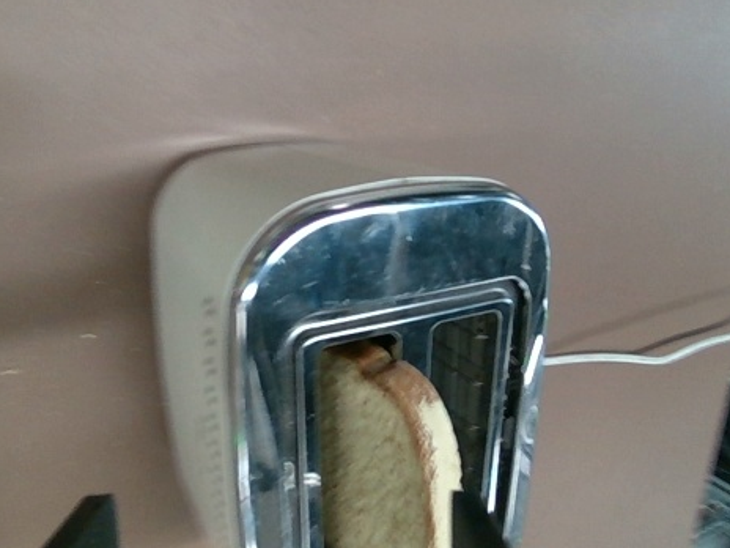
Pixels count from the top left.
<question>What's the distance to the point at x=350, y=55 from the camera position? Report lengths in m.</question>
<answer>0.394</answer>
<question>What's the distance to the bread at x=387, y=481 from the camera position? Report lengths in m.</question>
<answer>0.235</answer>
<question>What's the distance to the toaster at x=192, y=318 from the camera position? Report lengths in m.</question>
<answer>0.268</answer>
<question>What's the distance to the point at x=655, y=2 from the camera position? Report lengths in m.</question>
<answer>0.507</answer>
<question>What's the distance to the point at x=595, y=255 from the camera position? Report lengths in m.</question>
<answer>0.558</answer>
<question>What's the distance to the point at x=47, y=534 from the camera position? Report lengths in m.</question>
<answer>0.384</answer>
